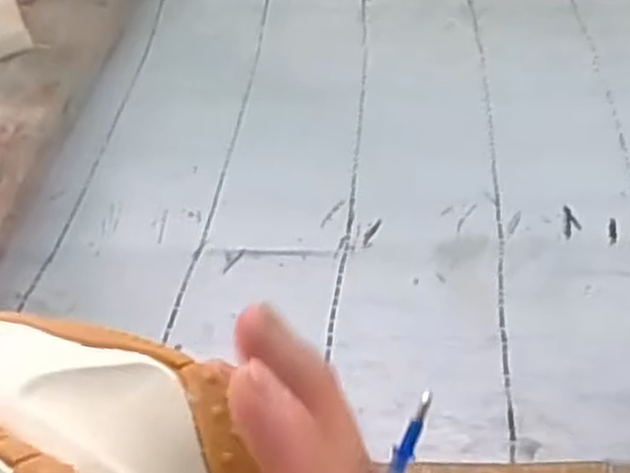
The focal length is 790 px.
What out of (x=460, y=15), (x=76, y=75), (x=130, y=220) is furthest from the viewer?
(x=460, y=15)

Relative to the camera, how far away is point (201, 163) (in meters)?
0.83

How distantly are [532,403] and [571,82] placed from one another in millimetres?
446

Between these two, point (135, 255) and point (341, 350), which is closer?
point (341, 350)

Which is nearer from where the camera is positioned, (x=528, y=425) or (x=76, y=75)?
(x=528, y=425)

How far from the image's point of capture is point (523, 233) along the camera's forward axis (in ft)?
2.29

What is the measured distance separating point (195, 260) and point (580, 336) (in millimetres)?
340

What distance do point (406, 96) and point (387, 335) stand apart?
1.145 feet

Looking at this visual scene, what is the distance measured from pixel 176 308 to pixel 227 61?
0.39 metres

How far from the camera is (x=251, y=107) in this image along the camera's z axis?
89.4 centimetres

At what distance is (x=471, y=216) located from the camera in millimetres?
724

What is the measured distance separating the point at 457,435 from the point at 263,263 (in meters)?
0.25

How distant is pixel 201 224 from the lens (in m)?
0.76

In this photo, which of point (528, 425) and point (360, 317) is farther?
point (360, 317)

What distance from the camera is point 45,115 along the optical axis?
814 millimetres

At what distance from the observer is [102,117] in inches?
35.35

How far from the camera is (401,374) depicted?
1.958 feet

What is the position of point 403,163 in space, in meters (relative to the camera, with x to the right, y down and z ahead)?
(0.091, -0.071, 0.794)

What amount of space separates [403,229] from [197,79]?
0.35 metres

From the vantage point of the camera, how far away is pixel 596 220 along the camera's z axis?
27.77 inches

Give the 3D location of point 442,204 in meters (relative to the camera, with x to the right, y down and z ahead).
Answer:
(0.123, -0.030, 0.743)

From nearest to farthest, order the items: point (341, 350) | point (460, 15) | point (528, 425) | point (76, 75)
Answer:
point (528, 425), point (341, 350), point (76, 75), point (460, 15)

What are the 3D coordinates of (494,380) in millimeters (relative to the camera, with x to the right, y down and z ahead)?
(137, 110, 585)
